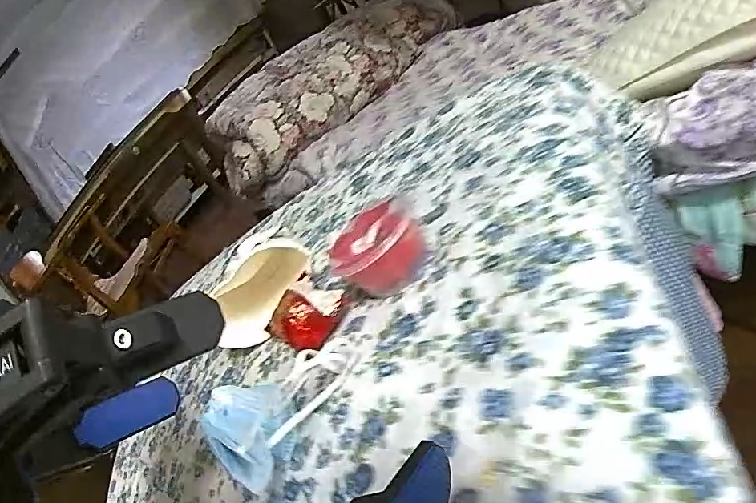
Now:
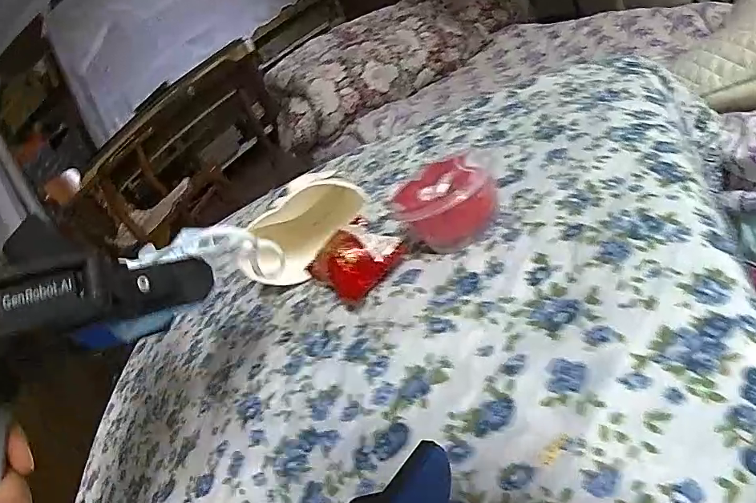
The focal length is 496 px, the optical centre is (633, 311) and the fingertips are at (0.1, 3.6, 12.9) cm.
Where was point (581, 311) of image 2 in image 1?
[504, 341]
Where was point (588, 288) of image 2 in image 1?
[509, 317]
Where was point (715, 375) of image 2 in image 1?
[623, 387]
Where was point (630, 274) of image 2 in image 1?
[544, 299]
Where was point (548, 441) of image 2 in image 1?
[486, 465]
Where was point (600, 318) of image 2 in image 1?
[520, 345]
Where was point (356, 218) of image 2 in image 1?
[302, 273]
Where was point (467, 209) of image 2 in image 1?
[397, 254]
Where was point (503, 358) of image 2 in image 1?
[443, 393]
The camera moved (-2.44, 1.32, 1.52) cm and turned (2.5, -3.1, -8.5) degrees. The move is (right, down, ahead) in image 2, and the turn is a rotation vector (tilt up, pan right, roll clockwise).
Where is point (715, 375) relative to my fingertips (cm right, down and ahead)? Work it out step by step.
Match in image 1: (623, 387)
Lens distortion: small
Without the rotation = (623, 387) rotated by (-2.5, 3.1, 8.5) degrees = (637, 409)
Shift in x = 637 - 715 = -78 px
Pixels from centre = 637 - 633 = 4 px
Depth = (focal length * move right - pixels from centre * move ahead) / shift = (496 * (-2.44) - 4 * 1.52) / (-78) = (-1210.24 - 6.08) / (-78) = -1216.32 / (-78) = 15.6 cm
Right of the camera = (x - centre x) * depth / focal length = (715 - 633) * 15.6 / 496 = 2.6 cm
Down from the camera = (y - centre y) * depth / focal length = (375 - 311) * 15.6 / 496 = 2.0 cm
Offset = (right, down, depth) - fingertips = (2.6, 2.0, 15.6) - (0.1, 3.6, 12.9) = (2.5, -1.6, 2.7) cm
Between the fingers? no
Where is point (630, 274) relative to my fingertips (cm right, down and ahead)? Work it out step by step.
Match in image 1: (544, 299)
Lens distortion: small
Without the rotation = (544, 299) rotated by (-2.5, 3.1, 8.5) degrees = (573, 310)
Shift in x = 573 - 630 = -57 px
Pixels from centre = 573 - 633 = -60 px
Depth = (focal length * move right - pixels from centre * move ahead) / shift = (496 * (-2.44) - (-60) * 1.52) / (-57) = (-1210.24 - (-91.2)) / (-57) = -1119.04 / (-57) = 19.6 cm
Right of the camera = (x - centre x) * depth / focal length = (630 - 633) * 19.6 / 496 = -0.1 cm
Down from the camera = (y - centre y) * depth / focal length = (274 - 311) * 19.6 / 496 = -1.5 cm
Offset = (right, down, depth) - fingertips = (-0.1, -1.5, 19.6) - (0.1, 3.6, 12.9) = (-0.2, -5.1, 6.7) cm
Between the fingers? no
